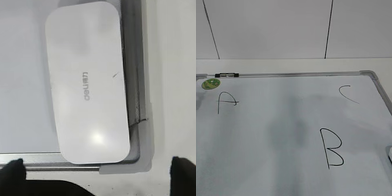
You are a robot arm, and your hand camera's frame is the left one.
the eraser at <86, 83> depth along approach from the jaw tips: 0.132 meters
